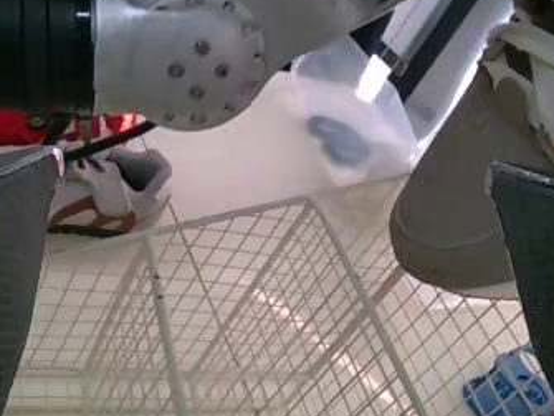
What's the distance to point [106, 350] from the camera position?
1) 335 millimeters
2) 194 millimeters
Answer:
1
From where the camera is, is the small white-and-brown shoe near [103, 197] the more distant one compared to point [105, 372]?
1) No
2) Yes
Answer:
2
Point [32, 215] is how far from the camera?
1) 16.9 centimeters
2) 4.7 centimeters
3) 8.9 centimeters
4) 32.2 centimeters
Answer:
3
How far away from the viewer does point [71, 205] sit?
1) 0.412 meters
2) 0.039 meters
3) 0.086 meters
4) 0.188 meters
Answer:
1
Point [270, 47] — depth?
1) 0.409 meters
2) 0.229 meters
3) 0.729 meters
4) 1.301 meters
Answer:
2
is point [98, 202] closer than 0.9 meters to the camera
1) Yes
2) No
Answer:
1
